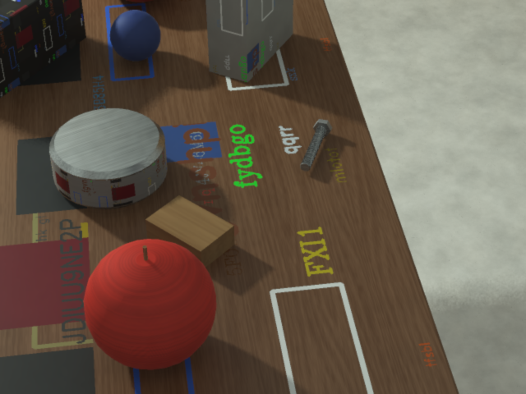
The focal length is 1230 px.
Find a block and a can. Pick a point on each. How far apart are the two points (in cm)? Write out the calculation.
Block: pixel (191, 229), depth ≈ 85.2 cm
Can: pixel (108, 158), depth ≈ 88.6 cm
Offset across the image ≈ 7.9 cm
Depth offset = 88.6 − 85.2 = 3.4 cm
Straight-line distance = √(offset across the image² + depth offset²) = √(7.9² + 3.4²) = 8.6 cm
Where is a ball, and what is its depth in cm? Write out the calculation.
Position in the image: (135, 35)
Opposite edges: (135, 10), (135, 61)
Apparent span = 61 − 10 = 51 px
Actual span ≈ 4.2 cm
Depth = focal length × actual span / apparent span = 1230 × 4.2 / 51 = 101.3 cm
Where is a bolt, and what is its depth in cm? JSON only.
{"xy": [316, 143], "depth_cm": 93.9}
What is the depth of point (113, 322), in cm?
73.3
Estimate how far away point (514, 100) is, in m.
2.226
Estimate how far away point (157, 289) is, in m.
0.731
